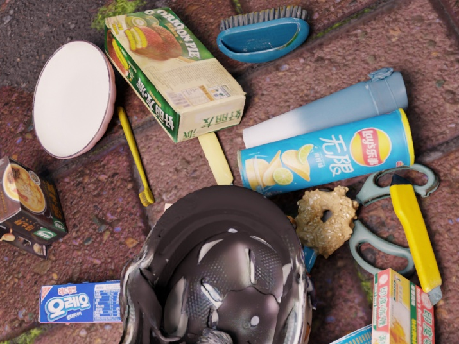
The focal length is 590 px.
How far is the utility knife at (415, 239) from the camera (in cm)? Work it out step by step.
Opposite edges: (394, 174), (435, 305)
Physical size across the line of sight ≈ 16.2 cm
Size in the image = √((435 - 394)² + (305 - 174)²) = 137 px
Distance from the camera = focal length × physical size / size in the image = 590 × 16.2 / 137 = 69.8 cm
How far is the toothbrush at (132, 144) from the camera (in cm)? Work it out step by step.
Opposite edges: (117, 107), (148, 205)
Physical size across the line of sight ≈ 16.0 cm
Size in the image = √((148 - 117)² + (205 - 107)²) = 103 px
Distance from the camera = focal length × physical size / size in the image = 590 × 16.0 / 103 = 91.7 cm
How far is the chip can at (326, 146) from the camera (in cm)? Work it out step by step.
Opposite edges: (241, 178), (411, 135)
Physical size across the line of sight ≈ 22.1 cm
Size in the image = √((411 - 241)² + (178 - 135)²) = 175 px
Distance from the camera = focal length × physical size / size in the image = 590 × 22.1 / 175 = 74.5 cm
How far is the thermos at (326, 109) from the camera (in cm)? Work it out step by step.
Opposite edges: (242, 130), (406, 88)
Physical size across the line of sight ≈ 22.5 cm
Size in the image = √((406 - 242)² + (130 - 88)²) = 169 px
Distance from the camera = focal length × physical size / size in the image = 590 × 22.5 / 169 = 78.6 cm
